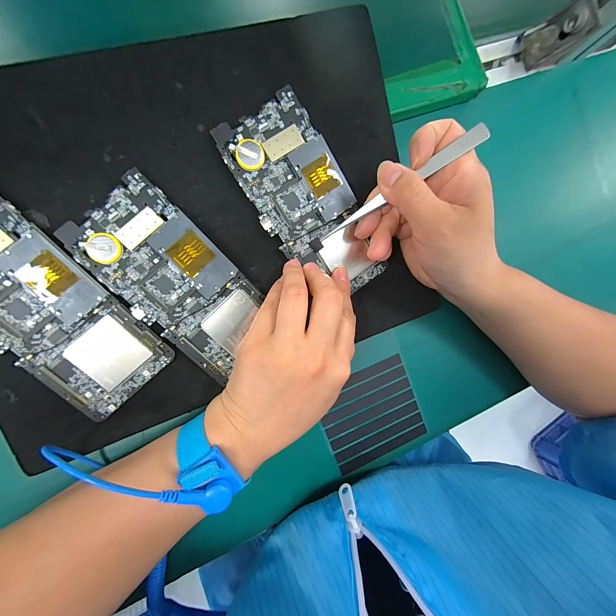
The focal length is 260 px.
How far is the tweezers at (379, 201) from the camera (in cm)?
18.4
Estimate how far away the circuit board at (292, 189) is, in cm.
20.6
